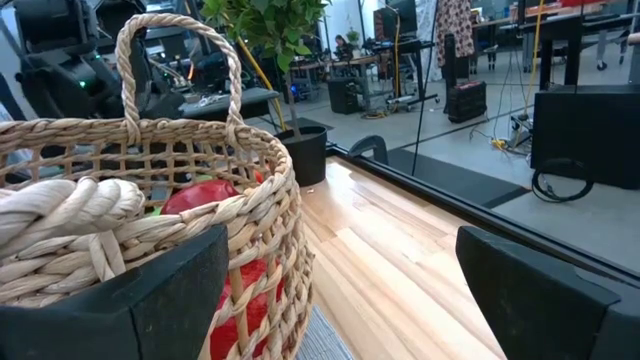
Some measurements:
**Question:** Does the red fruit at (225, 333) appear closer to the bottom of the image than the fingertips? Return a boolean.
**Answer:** True.

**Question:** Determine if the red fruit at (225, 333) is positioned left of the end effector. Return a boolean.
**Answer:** True

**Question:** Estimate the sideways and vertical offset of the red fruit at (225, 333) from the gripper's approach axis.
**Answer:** 53 mm left, 62 mm down.

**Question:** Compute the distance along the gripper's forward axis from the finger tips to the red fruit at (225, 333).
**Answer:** 19 mm forward.

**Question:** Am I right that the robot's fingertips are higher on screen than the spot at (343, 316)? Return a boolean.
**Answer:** True.

